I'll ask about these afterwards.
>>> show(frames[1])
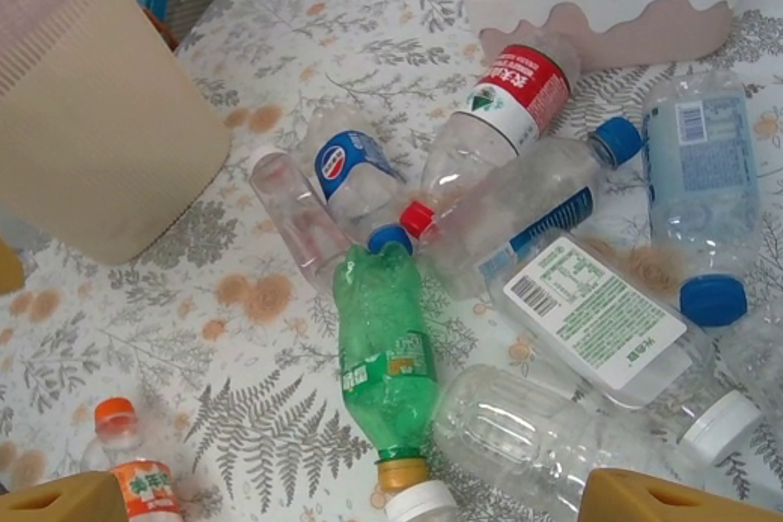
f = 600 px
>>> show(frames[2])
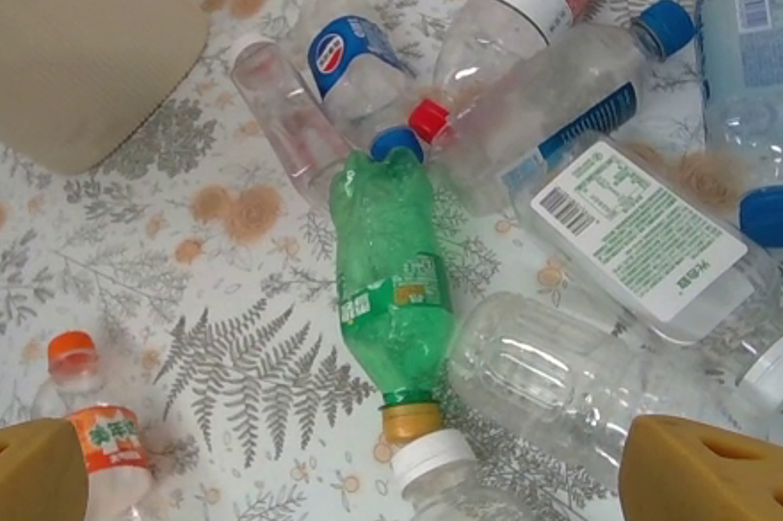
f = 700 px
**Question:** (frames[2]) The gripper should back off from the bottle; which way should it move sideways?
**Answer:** Left

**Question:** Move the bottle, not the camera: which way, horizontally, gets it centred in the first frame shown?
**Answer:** Left

